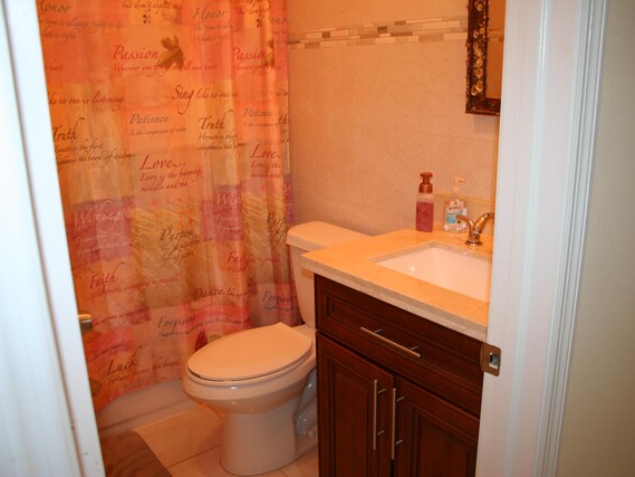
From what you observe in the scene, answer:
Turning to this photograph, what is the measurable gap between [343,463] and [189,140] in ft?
4.38

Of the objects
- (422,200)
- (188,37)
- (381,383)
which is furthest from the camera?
(188,37)

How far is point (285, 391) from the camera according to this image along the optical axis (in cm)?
206

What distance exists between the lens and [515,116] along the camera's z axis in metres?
0.93

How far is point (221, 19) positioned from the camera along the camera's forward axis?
2.28 m

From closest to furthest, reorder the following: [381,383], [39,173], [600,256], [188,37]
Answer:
[39,173]
[600,256]
[381,383]
[188,37]

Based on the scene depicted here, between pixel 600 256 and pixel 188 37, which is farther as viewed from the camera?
pixel 188 37

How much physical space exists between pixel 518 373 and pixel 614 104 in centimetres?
48

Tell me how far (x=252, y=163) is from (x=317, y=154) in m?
0.28

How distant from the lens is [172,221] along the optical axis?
7.66 feet

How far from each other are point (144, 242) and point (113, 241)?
0.40 ft

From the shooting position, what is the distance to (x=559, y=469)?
1084mm

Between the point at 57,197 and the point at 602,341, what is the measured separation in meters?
0.94

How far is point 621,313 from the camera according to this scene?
1.07 metres

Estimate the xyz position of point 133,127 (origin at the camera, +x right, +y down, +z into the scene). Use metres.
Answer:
(-0.69, -0.41, 2.20)

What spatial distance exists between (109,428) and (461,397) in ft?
5.49

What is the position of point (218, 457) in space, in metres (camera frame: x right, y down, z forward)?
(-0.39, 0.86, 2.31)

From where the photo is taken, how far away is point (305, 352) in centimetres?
211

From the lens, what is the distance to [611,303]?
3.41 feet

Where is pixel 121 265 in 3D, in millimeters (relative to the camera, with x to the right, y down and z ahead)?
(-756, 103, 2257)

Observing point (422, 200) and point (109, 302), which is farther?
point (109, 302)

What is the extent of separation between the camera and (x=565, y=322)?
3.13ft

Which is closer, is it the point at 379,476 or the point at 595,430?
the point at 595,430
